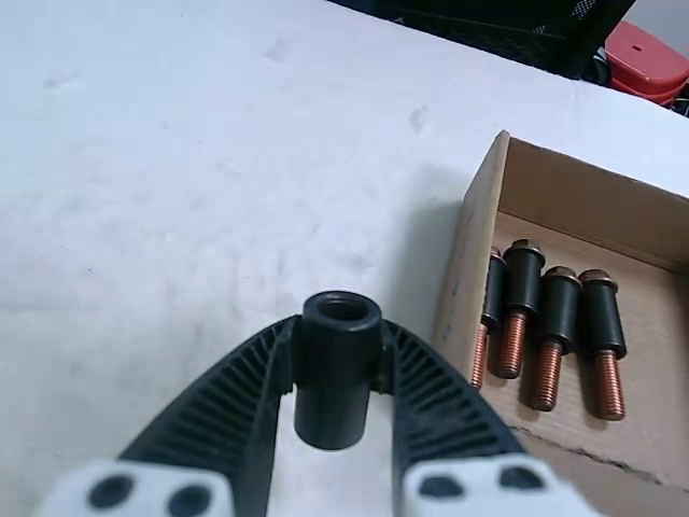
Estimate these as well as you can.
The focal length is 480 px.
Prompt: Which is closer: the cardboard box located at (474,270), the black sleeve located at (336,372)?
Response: The black sleeve.

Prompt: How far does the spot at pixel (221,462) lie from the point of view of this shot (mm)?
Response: About 81 mm.

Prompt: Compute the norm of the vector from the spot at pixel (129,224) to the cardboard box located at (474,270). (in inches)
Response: About 6.3 in.

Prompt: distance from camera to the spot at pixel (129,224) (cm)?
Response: About 23.1 cm.

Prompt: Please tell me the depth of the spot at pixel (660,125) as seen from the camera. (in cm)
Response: About 39.5 cm.

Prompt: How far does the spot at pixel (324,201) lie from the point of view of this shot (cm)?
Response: About 26.6 cm.

